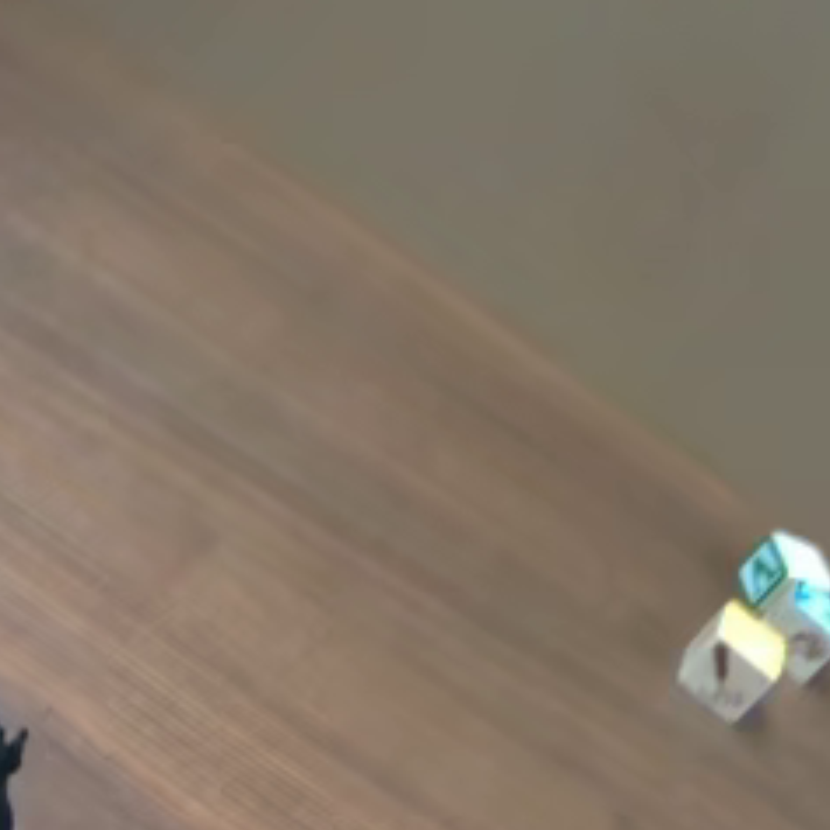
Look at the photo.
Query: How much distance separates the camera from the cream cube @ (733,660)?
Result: 46.2 cm
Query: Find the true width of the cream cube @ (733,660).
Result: 3.3 cm
